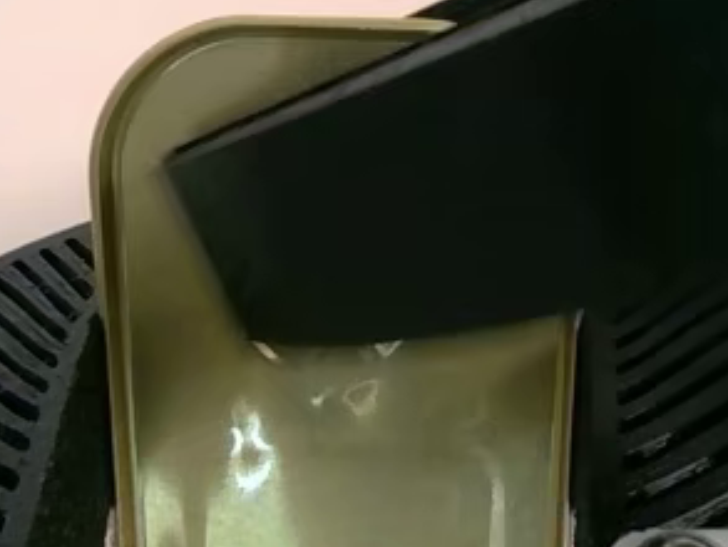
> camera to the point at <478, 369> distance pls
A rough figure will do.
~11 cm
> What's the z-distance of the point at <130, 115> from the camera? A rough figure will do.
~11 cm
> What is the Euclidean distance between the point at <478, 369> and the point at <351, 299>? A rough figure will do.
~2 cm
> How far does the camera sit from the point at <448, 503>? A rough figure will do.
~12 cm
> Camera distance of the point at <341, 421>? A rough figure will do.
~11 cm
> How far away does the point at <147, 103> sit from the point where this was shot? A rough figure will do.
~11 cm
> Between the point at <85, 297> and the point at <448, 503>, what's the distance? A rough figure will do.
~5 cm
